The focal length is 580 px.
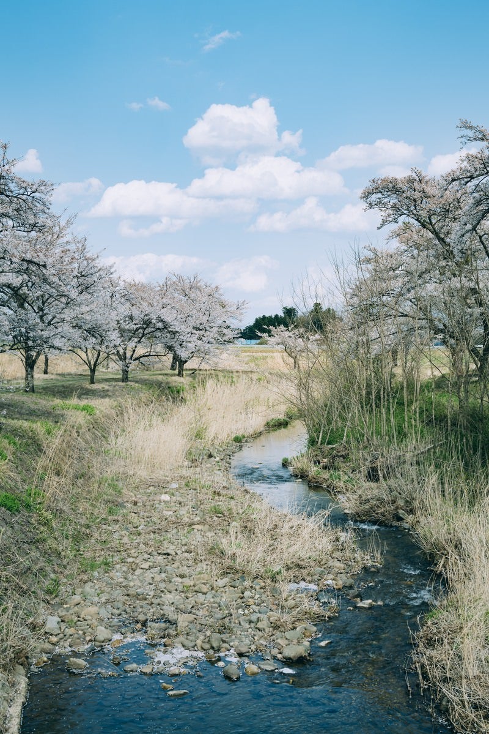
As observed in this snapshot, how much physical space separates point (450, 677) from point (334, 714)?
1190 millimetres

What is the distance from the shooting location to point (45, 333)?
51.2 ft

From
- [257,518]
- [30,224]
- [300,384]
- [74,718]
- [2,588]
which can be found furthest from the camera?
[300,384]

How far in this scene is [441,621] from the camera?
245 inches

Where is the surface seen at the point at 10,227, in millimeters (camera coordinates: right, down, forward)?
(-5191, -3094, 12891)

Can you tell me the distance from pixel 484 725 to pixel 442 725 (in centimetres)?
35

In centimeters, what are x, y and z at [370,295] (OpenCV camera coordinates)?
(267, -152, 1233)

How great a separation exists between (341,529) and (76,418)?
7.07m

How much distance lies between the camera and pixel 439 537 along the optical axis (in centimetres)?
854

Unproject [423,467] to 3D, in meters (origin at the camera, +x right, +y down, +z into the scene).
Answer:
(3.30, 1.85, 10.72)

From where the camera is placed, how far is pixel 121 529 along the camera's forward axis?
9.44m

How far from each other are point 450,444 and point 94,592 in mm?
6671

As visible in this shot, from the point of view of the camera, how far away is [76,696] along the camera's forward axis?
5.38m

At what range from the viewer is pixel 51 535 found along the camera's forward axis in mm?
8328

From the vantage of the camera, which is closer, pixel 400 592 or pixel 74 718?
pixel 74 718

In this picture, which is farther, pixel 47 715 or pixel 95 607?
pixel 95 607

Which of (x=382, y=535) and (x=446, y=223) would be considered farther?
(x=446, y=223)

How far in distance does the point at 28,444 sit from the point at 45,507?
237 cm

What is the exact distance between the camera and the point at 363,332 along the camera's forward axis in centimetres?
1280

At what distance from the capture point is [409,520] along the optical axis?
10.1 m

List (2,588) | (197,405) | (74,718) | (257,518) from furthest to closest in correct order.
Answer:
(197,405) > (257,518) > (2,588) > (74,718)

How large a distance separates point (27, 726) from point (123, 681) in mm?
933

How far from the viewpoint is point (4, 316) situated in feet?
46.0
